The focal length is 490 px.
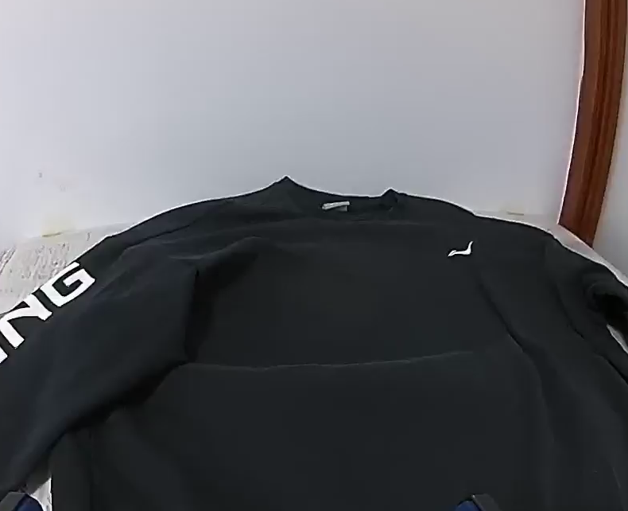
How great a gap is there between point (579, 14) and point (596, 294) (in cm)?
50.9

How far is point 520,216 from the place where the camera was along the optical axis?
78.9 cm

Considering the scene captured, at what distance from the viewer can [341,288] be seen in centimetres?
53.1

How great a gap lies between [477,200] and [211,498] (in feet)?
2.10

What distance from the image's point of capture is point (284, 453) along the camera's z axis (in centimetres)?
32.1

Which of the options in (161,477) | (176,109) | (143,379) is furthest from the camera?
(176,109)

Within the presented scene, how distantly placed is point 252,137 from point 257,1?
190 mm

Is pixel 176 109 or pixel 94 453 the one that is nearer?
pixel 94 453

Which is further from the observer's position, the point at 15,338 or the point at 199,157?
the point at 199,157

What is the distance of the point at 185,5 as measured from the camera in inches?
22.14

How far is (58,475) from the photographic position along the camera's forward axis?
269mm

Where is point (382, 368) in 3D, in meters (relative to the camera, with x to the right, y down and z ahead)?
(0.059, 0.093, 0.401)

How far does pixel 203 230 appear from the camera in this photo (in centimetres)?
60.0

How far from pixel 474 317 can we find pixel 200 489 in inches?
13.06

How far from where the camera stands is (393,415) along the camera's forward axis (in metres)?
0.36

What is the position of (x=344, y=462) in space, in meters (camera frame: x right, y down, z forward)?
(0.024, 0.142, 0.318)

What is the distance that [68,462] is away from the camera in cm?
28.0

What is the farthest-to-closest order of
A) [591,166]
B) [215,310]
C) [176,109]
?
[591,166] → [176,109] → [215,310]

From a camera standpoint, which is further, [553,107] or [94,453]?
[553,107]

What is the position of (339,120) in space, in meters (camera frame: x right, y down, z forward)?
(0.039, -0.190, 0.670)

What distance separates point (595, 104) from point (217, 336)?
0.72m

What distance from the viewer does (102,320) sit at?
406mm

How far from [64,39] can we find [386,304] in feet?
1.70
